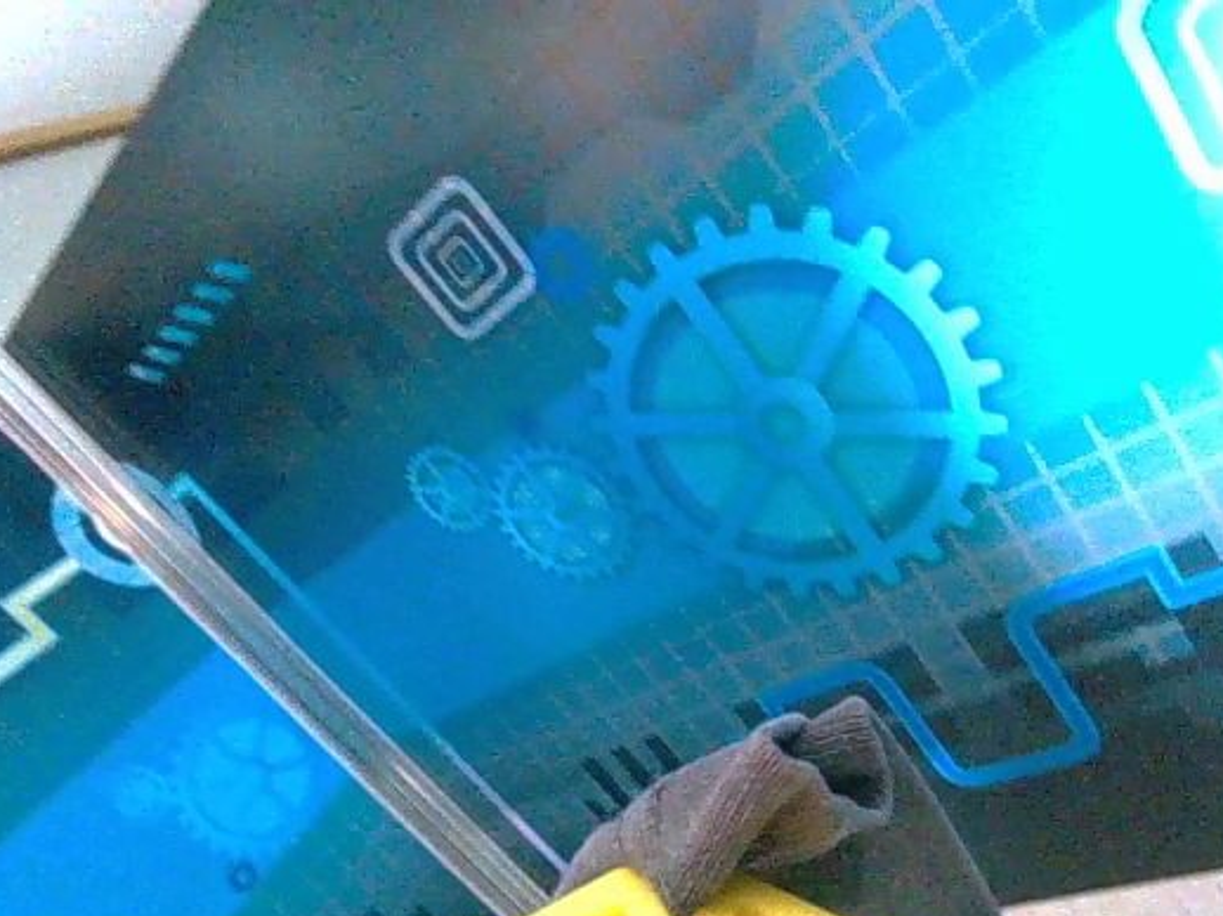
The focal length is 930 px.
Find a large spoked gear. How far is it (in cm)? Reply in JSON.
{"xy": [792, 383], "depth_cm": 61.4}
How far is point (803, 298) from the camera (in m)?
0.578
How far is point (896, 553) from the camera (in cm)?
66.2
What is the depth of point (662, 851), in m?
0.085
